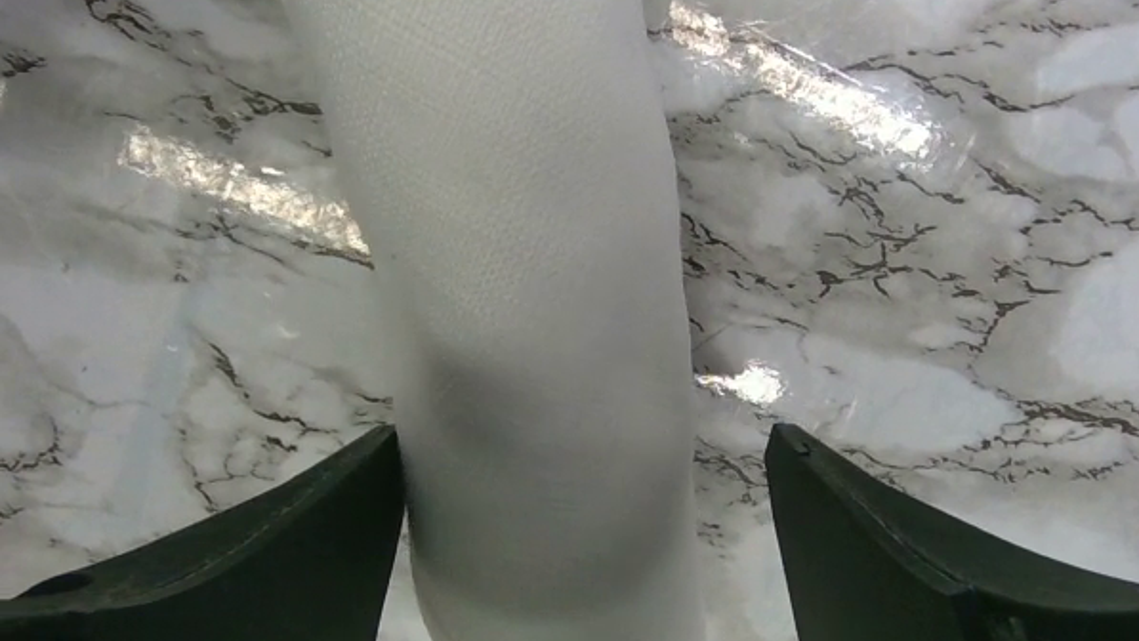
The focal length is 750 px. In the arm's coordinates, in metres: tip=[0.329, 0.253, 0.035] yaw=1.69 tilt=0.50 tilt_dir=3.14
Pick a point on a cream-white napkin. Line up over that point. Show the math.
Cream-white napkin: pixel (468, 21)
Going straight down, the gripper lands at: (585, 444)
Offset right in the picture ≈ -0.015 m
Offset up in the picture ≈ 0.076 m
Picture right, in the arm's axes = (cos(yaw), sin(yaw)) = (cos(1.69), sin(1.69)) = (-0.119, 0.993)
Picture up, in the arm's axes = (-sin(yaw), cos(yaw)) = (-0.993, -0.119)
Move = offset right * picture right + offset up * picture up = -0.015 * (-0.119, 0.993) + 0.076 * (-0.993, -0.119) = (-0.074, -0.024) m
Goal = tip + move = (0.329, 0.253) + (-0.074, -0.024) = (0.255, 0.229) m
Length of the move = sqrt((-0.074)^2 + (-0.024)^2) = 0.078 m
Lined up to begin with (within 0.02 m)? 0.078 >= 0.02, so no
